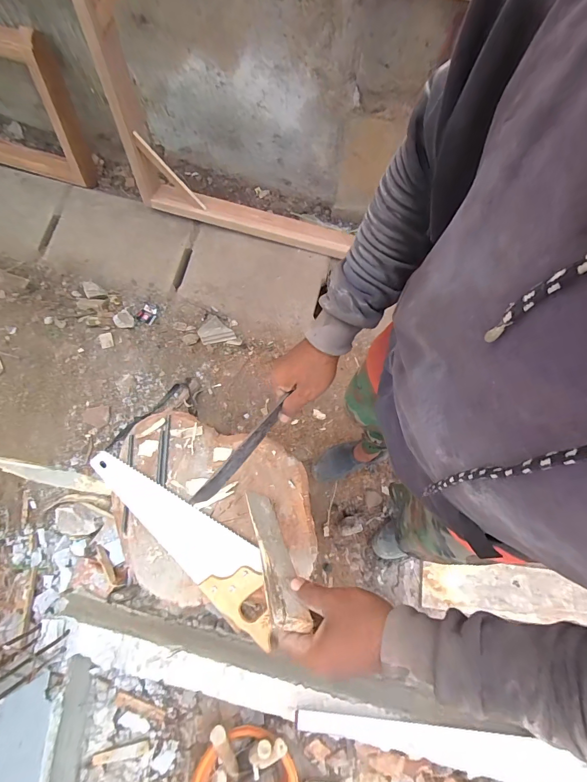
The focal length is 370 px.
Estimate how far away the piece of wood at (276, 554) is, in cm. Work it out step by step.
Opposite edges: (248, 493), (297, 633)
Real size ≈ 22.6 cm
Apparent size = √((297 - 248)² + (633 - 493)²) = 148 px
Depth = focal length × real size / apparent size = 370 × 22.6 / 148 = 56.5 cm
